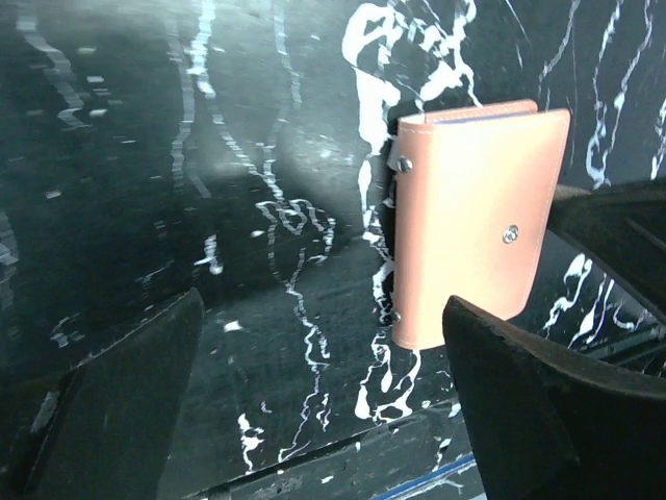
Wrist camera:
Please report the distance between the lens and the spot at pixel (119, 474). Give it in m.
0.092 meters
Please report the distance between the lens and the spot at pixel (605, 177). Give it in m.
0.226 meters
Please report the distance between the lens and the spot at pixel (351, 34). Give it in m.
0.140 meters
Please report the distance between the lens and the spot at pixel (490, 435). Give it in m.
0.106 meters
